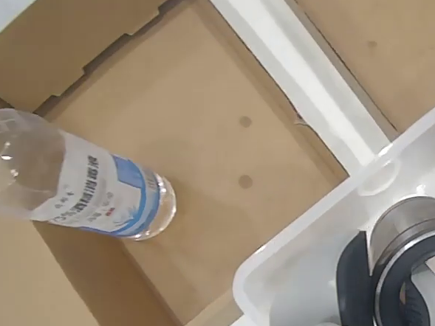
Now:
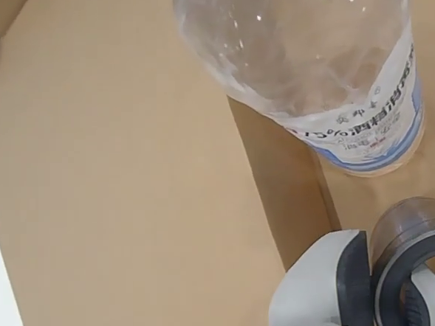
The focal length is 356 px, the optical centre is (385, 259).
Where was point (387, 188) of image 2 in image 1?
[170, 240]
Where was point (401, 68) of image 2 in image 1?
[82, 170]
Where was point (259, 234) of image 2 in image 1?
[68, 291]
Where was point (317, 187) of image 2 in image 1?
[125, 257]
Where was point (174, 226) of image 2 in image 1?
[25, 311]
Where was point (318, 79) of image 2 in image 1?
[24, 192]
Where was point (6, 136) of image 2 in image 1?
out of view
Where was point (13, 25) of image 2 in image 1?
out of view
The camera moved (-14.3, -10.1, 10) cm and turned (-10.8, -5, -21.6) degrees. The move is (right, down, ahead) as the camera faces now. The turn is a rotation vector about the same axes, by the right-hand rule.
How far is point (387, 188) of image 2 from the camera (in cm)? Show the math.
In image 1: (170, 240)
Lens distortion: too large to triangulate
Estimated depth ≈ 22.6 cm
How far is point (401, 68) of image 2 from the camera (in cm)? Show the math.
In image 1: (82, 170)
Lens distortion: too large to triangulate
Estimated depth ≈ 11.4 cm
